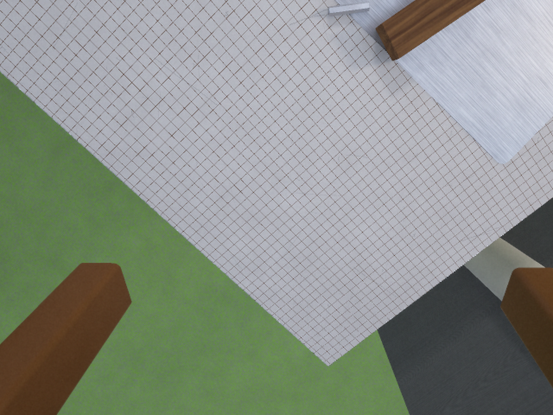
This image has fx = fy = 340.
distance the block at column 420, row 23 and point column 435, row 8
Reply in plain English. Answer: I'd say 0.018 m.
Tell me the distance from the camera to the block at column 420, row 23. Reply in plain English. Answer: 0.304 m or so.
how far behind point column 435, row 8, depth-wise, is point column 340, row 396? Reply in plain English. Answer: Just about 1.305 m.
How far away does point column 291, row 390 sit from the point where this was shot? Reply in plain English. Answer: Close to 1.599 m.
